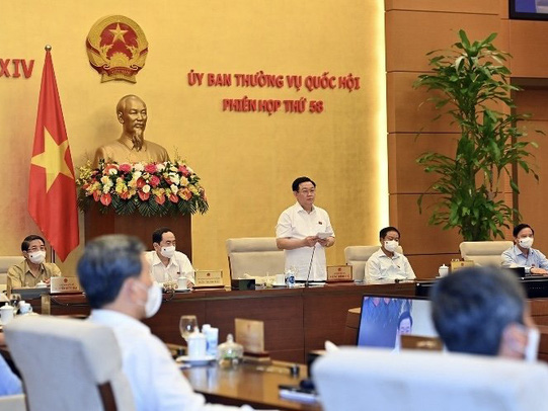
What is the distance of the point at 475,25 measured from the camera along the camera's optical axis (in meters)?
11.2

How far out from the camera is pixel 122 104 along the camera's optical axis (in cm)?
936

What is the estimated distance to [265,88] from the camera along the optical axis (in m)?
10.6

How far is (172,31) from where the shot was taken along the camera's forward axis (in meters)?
10.1

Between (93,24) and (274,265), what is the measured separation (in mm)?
2975

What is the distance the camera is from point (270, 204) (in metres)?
10.6

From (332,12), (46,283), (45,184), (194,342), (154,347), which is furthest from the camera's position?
(332,12)

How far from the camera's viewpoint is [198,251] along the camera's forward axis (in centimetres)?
1024

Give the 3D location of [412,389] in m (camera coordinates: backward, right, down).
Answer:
(-1.82, 0.23, 0.30)

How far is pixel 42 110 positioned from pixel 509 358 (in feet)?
25.0

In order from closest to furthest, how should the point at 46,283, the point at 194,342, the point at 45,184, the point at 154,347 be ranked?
the point at 154,347
the point at 194,342
the point at 46,283
the point at 45,184

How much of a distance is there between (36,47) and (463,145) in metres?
3.95

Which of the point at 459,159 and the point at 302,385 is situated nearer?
the point at 302,385

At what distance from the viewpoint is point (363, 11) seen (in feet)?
36.1

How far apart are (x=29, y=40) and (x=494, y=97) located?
4.44 m

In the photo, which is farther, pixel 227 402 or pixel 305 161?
pixel 305 161

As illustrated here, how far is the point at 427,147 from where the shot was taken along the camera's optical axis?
10967 mm

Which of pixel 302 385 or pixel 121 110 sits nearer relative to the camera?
pixel 302 385

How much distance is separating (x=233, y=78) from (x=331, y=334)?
374 cm

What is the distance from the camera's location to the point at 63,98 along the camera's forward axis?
9.70 m

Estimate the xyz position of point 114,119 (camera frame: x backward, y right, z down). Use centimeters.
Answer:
(-987, -143, -77)

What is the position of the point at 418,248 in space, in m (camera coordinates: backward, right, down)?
(-10.83, 1.42, 0.42)

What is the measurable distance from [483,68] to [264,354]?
670 centimetres
